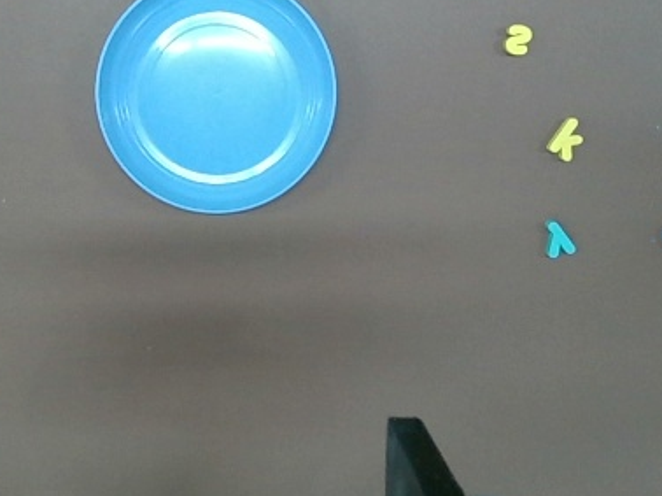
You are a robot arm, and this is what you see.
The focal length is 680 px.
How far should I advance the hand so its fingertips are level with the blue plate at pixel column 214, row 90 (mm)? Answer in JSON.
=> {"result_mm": 417}
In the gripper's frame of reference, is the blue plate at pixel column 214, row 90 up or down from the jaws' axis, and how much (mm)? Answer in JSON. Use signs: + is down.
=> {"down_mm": -98}
